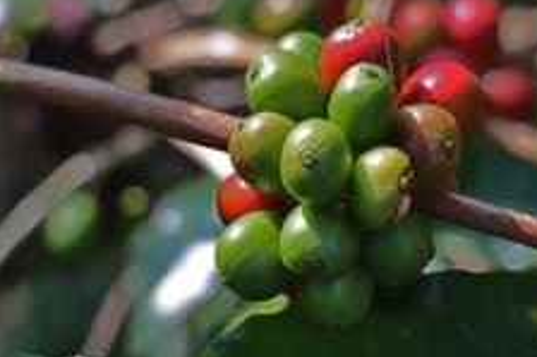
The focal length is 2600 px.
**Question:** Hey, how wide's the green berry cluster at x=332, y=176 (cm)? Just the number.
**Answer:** 3.3

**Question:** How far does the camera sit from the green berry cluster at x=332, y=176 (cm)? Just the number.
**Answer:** 37.5

